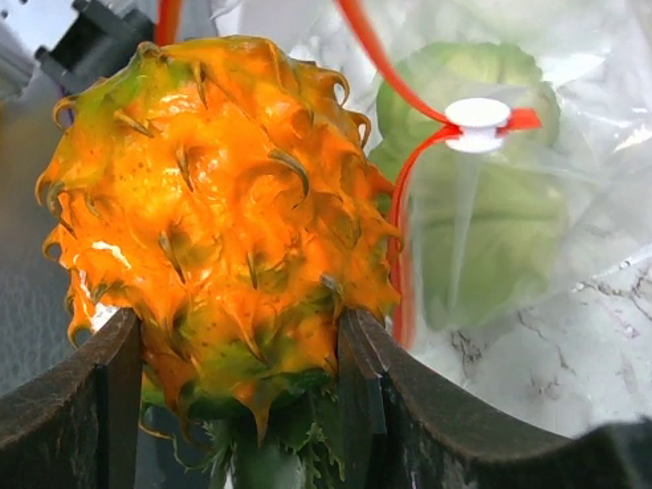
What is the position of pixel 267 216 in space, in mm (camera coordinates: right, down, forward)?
(-14, -6, 130)

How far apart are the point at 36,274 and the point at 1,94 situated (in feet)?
1.055

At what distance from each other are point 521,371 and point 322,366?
22.6 centimetres

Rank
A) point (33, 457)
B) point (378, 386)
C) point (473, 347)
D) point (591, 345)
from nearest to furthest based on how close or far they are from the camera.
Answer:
point (33, 457) → point (378, 386) → point (591, 345) → point (473, 347)

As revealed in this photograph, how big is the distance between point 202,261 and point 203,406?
1.35 inches

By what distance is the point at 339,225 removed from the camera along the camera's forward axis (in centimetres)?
14.1

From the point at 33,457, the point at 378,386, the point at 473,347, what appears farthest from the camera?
the point at 473,347

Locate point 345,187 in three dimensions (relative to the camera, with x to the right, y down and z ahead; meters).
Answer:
(0.004, -0.014, 0.145)

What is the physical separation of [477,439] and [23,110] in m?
0.784

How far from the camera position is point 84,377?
0.302ft

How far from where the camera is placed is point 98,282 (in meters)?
0.132

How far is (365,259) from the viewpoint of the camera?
0.477 ft

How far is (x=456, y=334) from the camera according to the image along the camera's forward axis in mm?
353

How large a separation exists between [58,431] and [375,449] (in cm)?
4.6

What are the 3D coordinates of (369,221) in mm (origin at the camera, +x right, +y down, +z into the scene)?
(10, -6, 148)

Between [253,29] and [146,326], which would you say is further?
[253,29]

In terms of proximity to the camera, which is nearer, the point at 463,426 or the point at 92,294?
the point at 463,426

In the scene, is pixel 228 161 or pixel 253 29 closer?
pixel 228 161

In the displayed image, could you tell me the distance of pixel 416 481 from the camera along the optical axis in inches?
2.66

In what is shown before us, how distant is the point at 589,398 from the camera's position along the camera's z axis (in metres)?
0.309

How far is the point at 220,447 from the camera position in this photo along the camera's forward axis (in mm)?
144

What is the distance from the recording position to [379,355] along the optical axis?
0.350ft
